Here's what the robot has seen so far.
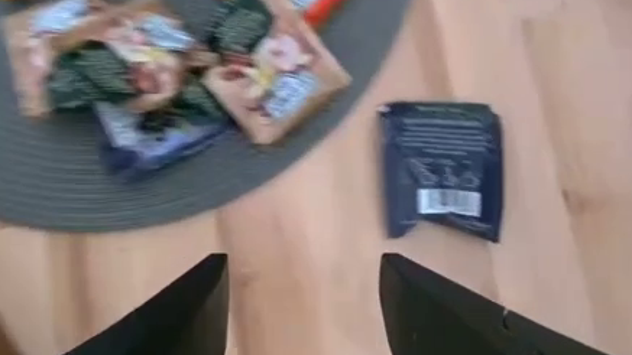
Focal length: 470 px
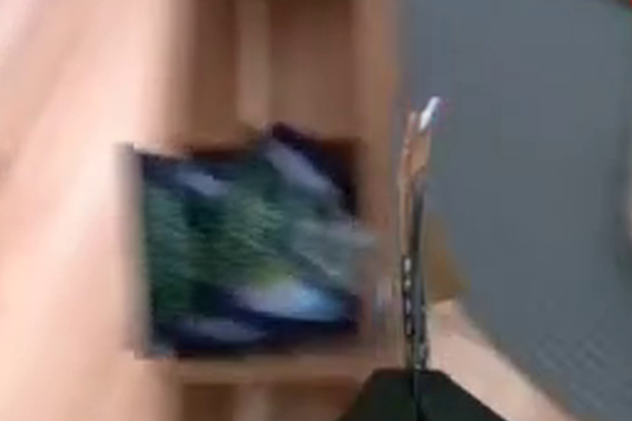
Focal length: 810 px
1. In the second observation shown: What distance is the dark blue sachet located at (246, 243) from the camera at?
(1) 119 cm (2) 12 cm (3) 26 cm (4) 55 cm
3
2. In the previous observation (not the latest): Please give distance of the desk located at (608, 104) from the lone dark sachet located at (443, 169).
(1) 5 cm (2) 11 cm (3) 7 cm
2
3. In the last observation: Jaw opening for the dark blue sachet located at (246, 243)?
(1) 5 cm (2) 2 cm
1
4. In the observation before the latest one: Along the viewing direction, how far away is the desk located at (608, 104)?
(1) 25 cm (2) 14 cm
1
